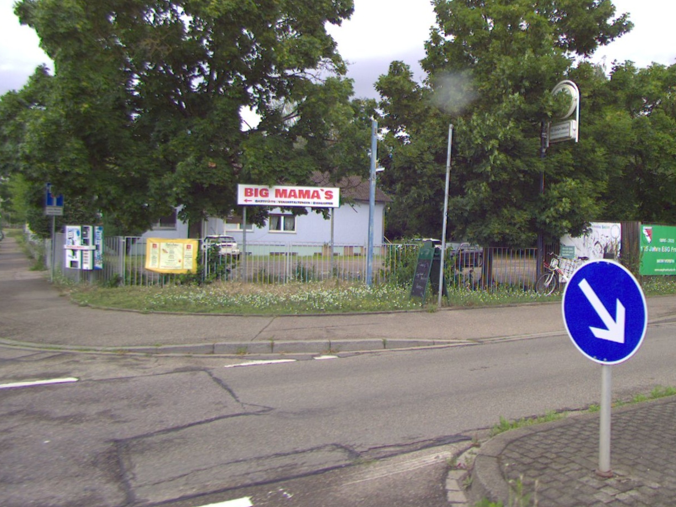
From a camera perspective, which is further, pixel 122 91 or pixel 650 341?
pixel 122 91

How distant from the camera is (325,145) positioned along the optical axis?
46.7 feet

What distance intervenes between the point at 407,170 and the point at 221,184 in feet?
18.2

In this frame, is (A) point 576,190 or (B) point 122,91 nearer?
(A) point 576,190

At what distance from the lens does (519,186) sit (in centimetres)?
1506

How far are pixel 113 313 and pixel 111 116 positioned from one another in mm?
5406

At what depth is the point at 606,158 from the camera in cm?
1490

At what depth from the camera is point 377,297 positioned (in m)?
10.6

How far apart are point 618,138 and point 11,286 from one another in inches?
634

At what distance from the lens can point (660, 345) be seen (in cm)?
747

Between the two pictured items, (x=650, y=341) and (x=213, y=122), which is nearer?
(x=650, y=341)

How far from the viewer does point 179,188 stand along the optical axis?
43.0ft

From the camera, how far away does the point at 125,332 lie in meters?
8.33

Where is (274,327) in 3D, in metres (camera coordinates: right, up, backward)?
(-0.93, -1.07, -8.33)

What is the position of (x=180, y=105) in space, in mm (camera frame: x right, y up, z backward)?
(-4141, 3780, -14853)

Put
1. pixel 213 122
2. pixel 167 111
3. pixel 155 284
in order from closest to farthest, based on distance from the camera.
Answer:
1. pixel 155 284
2. pixel 213 122
3. pixel 167 111

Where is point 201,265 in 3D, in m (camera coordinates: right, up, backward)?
(-3.32, -0.28, -13.88)

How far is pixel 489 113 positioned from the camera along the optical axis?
12.4 metres

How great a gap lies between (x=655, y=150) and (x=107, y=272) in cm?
1652

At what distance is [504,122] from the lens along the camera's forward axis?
488 inches

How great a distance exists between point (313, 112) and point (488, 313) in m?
7.07

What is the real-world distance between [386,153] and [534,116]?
15.1 ft

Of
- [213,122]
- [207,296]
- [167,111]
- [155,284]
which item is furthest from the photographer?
[167,111]
